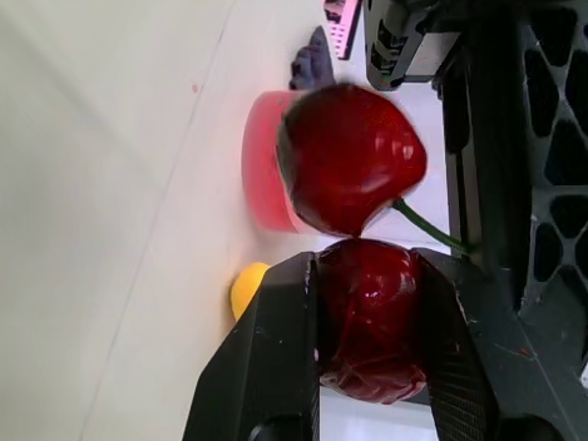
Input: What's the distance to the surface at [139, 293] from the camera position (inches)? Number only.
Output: 13.7
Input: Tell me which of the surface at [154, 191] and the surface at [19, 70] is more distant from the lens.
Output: surface at [154, 191]
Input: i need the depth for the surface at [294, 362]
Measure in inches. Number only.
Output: 2.5
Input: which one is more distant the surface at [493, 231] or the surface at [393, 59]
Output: surface at [393, 59]
